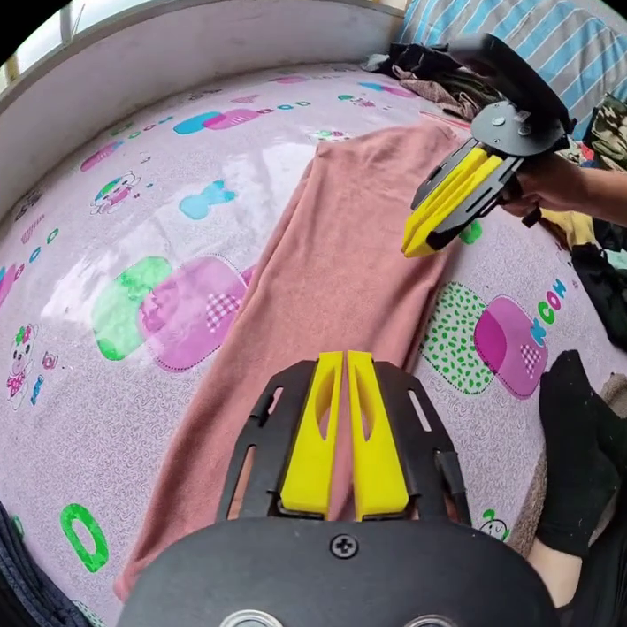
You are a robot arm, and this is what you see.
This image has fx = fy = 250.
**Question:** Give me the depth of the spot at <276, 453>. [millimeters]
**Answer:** 69 millimeters.

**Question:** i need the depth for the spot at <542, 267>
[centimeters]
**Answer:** 33.7 centimeters.

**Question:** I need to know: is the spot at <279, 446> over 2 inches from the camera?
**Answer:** Yes.

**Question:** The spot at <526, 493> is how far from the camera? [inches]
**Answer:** 6.7 inches.

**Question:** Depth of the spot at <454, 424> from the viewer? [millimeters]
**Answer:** 211 millimeters.

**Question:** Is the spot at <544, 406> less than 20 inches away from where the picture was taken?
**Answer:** Yes.

